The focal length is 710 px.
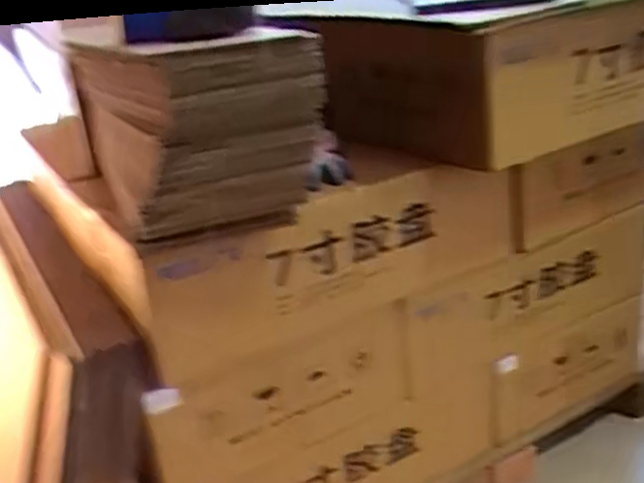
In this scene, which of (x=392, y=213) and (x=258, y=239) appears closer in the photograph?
(x=258, y=239)

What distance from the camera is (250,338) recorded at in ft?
3.35

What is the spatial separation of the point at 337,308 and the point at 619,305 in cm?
73.0

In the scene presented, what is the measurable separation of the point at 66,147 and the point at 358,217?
0.71m

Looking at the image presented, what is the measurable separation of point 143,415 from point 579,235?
820 millimetres

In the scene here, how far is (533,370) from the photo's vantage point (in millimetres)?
1346

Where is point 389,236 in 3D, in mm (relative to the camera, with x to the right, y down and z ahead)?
(103, -8, 1081)

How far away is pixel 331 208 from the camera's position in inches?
38.53

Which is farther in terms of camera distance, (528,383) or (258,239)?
(528,383)

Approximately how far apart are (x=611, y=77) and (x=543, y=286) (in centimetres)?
38.1

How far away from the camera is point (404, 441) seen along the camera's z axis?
1.24 metres

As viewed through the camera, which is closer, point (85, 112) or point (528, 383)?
point (85, 112)

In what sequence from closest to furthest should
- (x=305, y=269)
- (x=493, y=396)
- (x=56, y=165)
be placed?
(x=305, y=269) < (x=493, y=396) < (x=56, y=165)

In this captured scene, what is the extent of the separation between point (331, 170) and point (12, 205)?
80.8cm

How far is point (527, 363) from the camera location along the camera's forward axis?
132.8cm

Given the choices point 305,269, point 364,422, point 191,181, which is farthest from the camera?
point 364,422

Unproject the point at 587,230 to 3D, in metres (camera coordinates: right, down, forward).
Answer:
(0.495, -0.021, 1.310)

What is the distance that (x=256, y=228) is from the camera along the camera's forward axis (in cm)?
91.4

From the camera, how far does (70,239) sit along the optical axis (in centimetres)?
130.6

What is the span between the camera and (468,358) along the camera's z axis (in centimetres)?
124.2

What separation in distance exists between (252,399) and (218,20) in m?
0.54

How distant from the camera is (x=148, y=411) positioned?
98.9 cm

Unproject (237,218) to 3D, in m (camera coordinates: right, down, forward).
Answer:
(-0.107, -0.029, 0.904)
